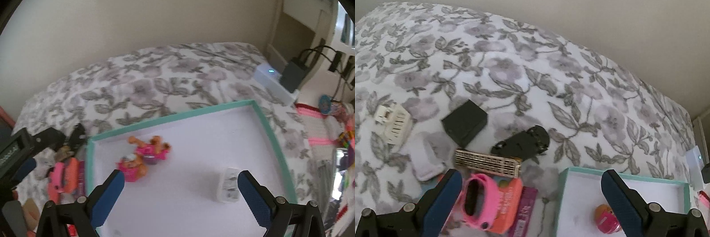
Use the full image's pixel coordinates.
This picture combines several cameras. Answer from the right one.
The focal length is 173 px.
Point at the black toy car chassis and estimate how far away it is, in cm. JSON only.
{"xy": [521, 144], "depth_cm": 20.4}
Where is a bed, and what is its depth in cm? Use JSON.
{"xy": [503, 70], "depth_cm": 27.7}
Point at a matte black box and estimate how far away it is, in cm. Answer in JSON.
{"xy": [464, 123], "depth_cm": 20.0}
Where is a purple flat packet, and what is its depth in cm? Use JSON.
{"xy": [523, 217], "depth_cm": 17.5}
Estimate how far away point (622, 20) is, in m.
0.331
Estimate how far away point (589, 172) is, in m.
0.204
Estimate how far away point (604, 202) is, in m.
0.208
